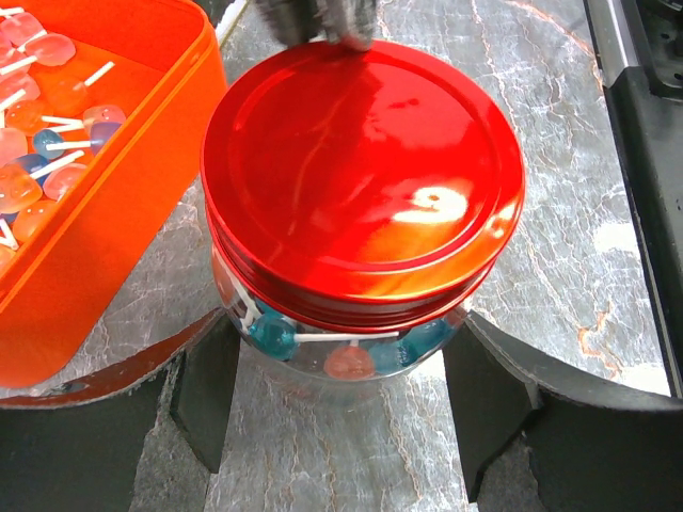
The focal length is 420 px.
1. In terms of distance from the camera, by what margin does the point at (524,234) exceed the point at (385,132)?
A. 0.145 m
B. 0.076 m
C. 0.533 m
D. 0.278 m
A
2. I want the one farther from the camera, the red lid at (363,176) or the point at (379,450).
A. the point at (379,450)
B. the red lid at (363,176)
A
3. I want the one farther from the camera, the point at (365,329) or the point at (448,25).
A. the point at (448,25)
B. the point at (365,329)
A
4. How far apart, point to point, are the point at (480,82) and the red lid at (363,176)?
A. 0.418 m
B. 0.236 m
B
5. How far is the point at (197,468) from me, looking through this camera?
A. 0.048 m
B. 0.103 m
B
